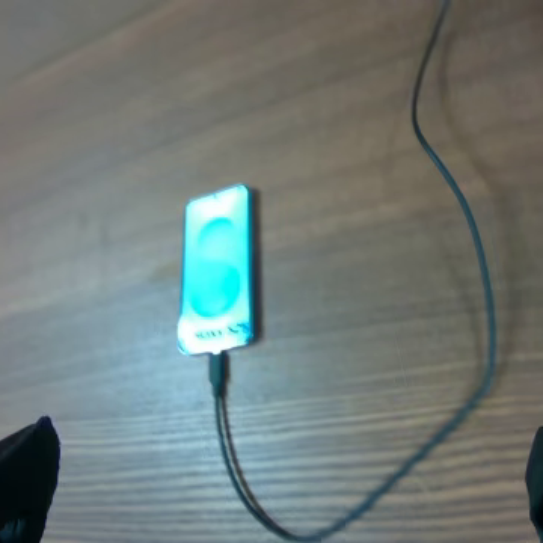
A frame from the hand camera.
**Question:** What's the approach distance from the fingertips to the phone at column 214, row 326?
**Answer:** approximately 27.0 cm

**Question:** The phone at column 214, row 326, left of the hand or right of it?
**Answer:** left

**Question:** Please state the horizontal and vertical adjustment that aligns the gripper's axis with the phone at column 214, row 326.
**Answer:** 6.5 cm left; 13.5 cm down

